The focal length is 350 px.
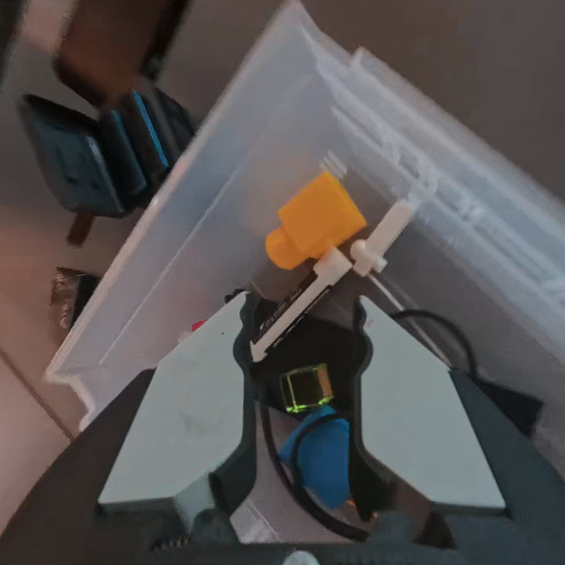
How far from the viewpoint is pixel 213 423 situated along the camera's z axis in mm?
75

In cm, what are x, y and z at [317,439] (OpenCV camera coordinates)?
(2.4, 10.2, 20.9)

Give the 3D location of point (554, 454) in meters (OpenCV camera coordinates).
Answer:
(0.154, 0.097, 0.174)

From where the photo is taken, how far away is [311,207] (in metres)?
0.211

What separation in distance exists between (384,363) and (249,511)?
166 mm

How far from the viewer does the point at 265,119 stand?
0.174 meters

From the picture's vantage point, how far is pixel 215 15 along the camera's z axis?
28.6 centimetres

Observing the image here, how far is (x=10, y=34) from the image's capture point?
5.430 ft

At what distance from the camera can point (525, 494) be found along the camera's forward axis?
0.056 m

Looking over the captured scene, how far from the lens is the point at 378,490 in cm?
6.3

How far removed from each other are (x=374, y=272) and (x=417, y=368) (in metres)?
0.139

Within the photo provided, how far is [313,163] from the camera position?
214 millimetres

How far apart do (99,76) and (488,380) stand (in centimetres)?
38.3

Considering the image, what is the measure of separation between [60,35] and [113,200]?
0.687 ft

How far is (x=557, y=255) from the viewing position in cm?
11.2

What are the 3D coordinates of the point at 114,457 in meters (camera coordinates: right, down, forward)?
(-0.033, 0.036, 0.069)
